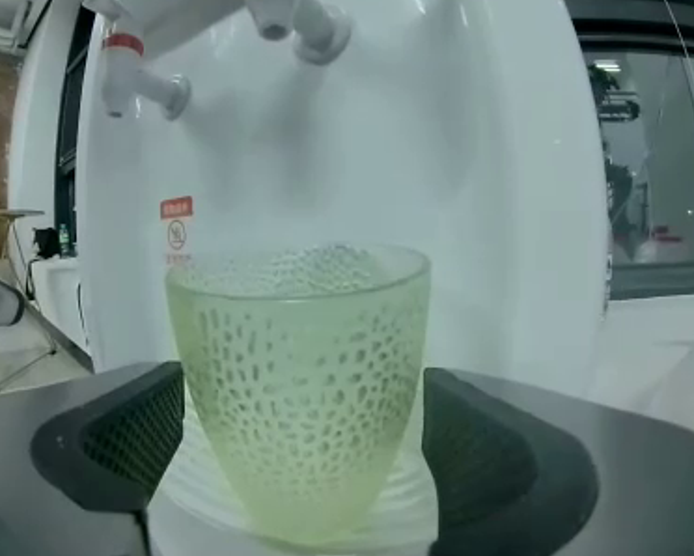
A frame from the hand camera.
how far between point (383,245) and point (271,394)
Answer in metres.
~0.077 m.

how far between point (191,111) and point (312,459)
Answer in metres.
~0.200 m.

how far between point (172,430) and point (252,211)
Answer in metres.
~0.110 m.

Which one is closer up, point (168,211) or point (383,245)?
Point (383,245).

